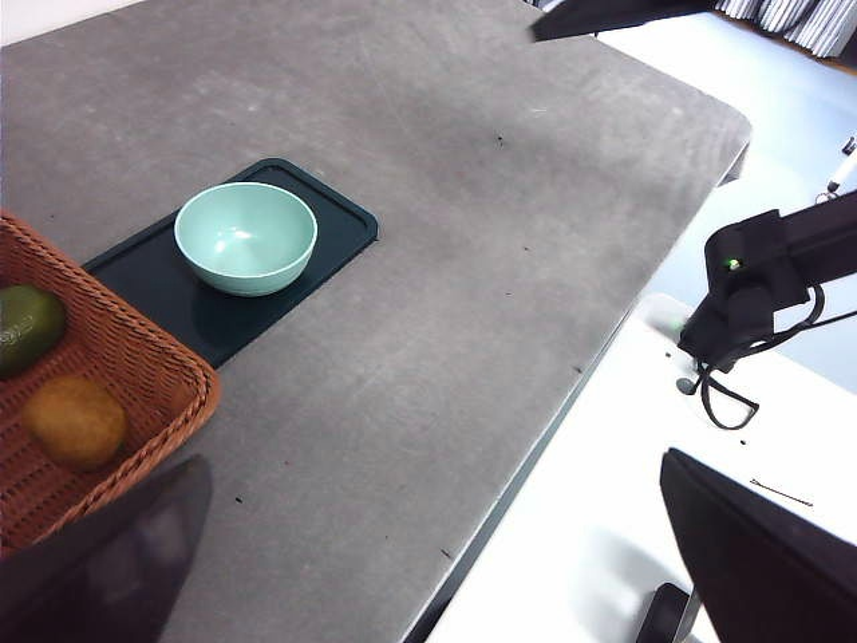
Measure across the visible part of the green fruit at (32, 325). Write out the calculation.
True span: about 5.9 cm
Endpoints: (32, 286), (32, 363)
Span in the image = 363 - 286 = 77 px
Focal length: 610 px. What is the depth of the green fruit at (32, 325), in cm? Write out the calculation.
Depth = focal length * true span / span in the image = 610 * 5.9 / 77 = 46.7 cm
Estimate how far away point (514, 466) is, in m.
0.502
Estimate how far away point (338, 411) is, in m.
0.506
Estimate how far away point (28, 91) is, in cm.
69.1
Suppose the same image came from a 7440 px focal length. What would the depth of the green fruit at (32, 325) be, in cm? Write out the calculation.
Depth = focal length * true span / span in the image = 7440 * 5.9 / 77 = 570.1 cm
